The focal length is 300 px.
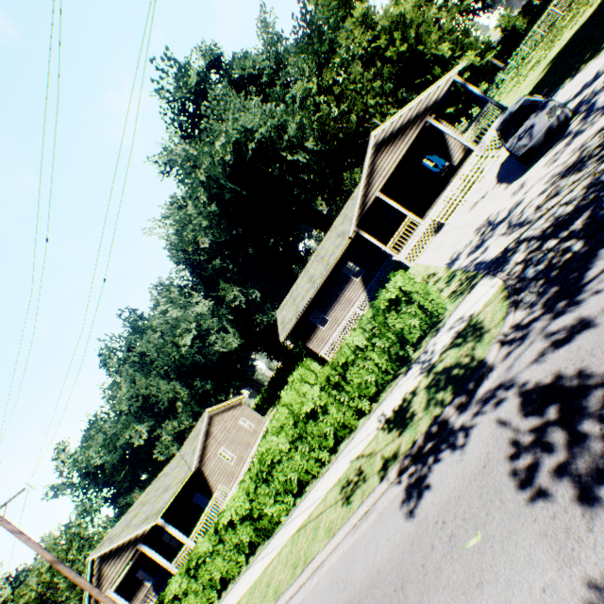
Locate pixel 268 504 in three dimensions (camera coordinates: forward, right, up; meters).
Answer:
(11.72, -1.30, -7.86)

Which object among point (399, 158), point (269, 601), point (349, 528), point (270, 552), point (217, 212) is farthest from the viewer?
point (217, 212)

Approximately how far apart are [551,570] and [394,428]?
4929 mm

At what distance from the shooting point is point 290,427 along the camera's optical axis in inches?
446

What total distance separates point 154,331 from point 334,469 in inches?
2716

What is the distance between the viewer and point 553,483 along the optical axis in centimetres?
380

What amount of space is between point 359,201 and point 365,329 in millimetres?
11124

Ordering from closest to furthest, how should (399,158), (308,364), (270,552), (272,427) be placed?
(270,552) < (272,427) < (399,158) < (308,364)

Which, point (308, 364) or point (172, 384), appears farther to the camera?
point (172, 384)

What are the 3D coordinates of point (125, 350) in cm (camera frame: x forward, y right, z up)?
(6388, -3723, -1028)

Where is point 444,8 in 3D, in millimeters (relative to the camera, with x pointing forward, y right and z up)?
(37562, 17783, 36447)

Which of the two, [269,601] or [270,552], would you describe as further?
[270,552]

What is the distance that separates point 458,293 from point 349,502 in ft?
23.7

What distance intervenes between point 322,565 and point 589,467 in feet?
21.9

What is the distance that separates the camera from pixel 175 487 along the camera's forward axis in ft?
69.5

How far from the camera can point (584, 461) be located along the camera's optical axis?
3.63 metres

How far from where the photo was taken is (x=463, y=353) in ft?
24.1

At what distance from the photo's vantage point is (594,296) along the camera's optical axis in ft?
16.3

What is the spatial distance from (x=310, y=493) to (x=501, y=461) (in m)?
8.14

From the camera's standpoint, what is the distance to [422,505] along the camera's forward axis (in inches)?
222

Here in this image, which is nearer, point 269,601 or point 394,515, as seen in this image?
point 394,515

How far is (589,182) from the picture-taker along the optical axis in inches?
276

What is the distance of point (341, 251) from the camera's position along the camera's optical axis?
23.5 m
